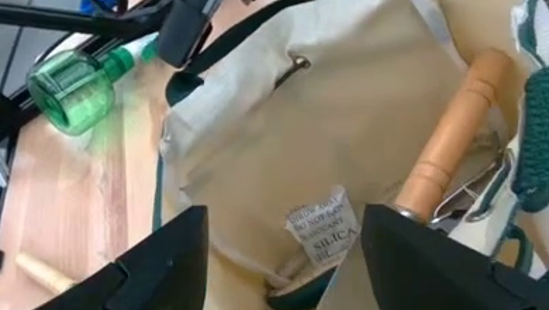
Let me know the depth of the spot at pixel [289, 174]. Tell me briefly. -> Roughly 24.2 cm from the viewpoint.
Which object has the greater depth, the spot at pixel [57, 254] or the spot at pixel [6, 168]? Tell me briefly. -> Farther: the spot at pixel [6, 168]
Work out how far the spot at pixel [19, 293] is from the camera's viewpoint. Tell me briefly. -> Looks like 40.9 cm.
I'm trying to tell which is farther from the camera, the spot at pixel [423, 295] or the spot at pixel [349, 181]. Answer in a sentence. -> The farther one is the spot at pixel [349, 181].
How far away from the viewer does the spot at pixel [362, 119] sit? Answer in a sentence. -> That's 23.5 cm.
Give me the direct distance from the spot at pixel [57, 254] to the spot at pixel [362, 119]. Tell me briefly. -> Straight line: 32.8 cm.
